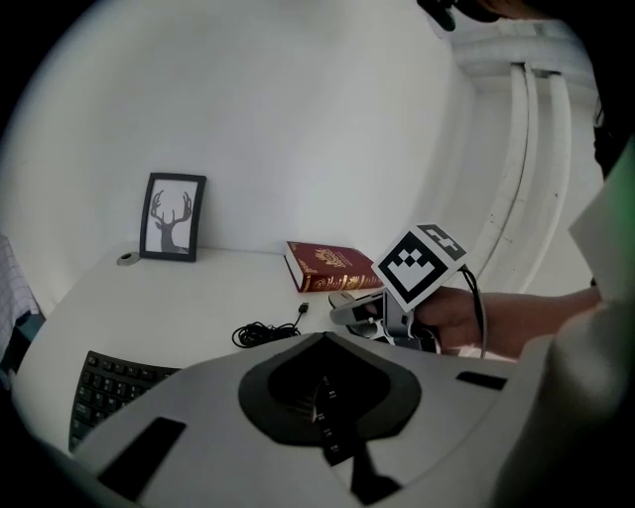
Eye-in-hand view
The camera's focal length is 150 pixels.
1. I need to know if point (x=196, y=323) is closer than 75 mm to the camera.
No.
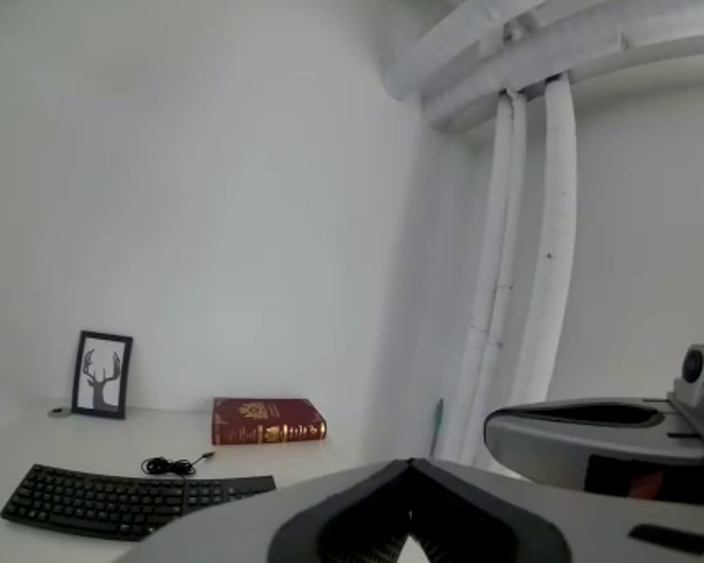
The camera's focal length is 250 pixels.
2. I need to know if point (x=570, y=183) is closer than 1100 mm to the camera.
Yes.
